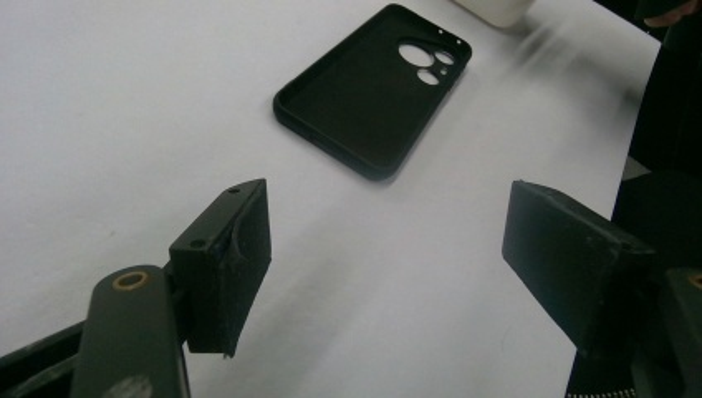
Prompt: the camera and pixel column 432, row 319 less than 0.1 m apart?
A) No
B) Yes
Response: A) No

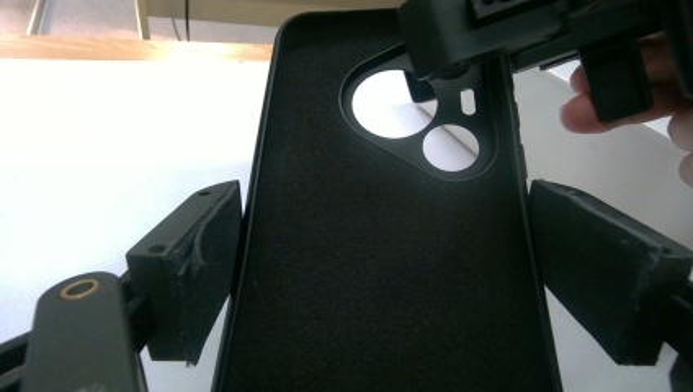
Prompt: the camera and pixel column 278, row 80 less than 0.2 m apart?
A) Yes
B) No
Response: A) Yes

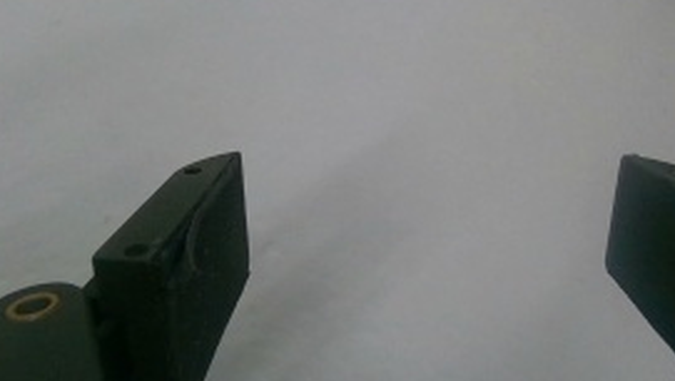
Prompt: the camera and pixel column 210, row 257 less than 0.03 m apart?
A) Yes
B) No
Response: B) No

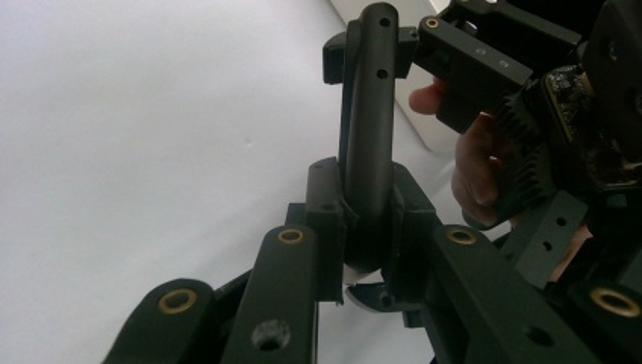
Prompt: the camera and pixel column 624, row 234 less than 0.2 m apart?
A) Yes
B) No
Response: A) Yes

